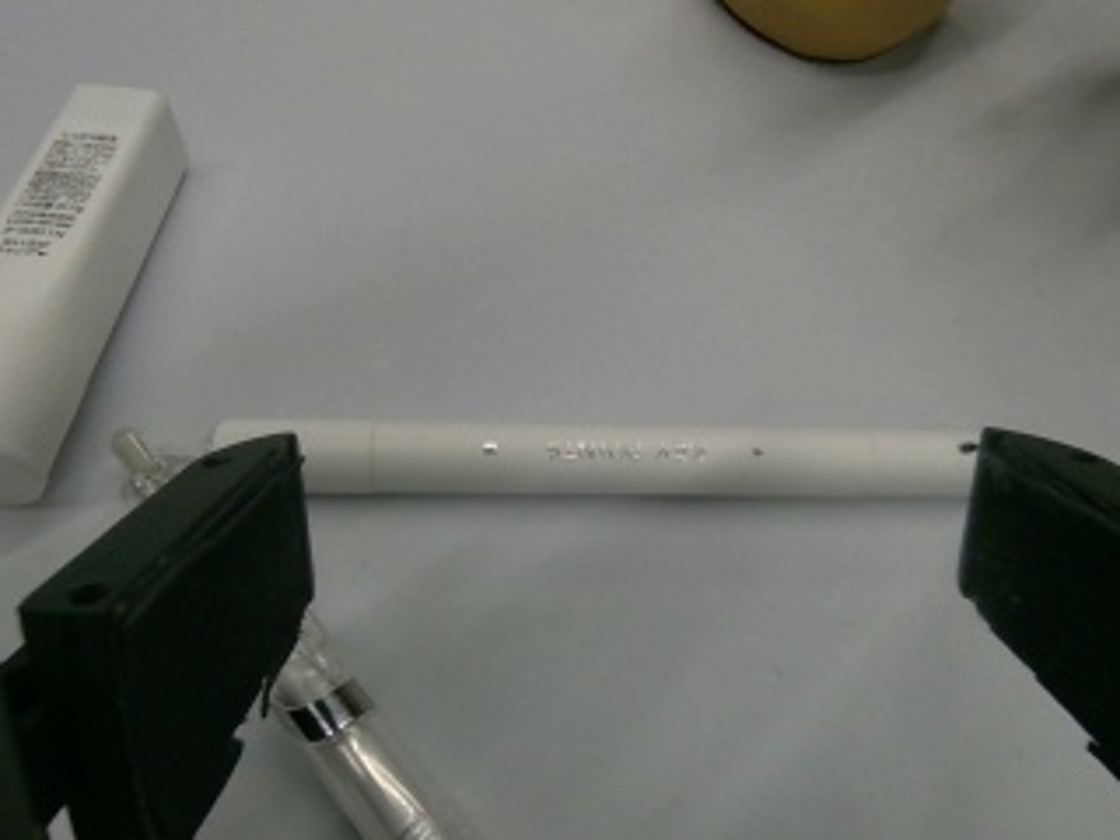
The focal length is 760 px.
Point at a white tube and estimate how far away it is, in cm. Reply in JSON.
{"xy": [29, 288], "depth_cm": 12.8}
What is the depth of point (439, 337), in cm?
15.7
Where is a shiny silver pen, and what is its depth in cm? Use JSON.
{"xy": [344, 736], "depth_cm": 11.4}
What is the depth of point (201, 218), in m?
0.169
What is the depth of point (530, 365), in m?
0.156
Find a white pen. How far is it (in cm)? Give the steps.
Position in the image: (586, 460)
Opposite edges: (594, 494), (595, 427)
Size in the image = √((595 − 594)² + (494 − 427)²) = 67 px
Real size ≈ 1.2 cm
Distance from the camera = focal length × real size / size in the image = 760 × 1.2 / 67 = 13.6 cm
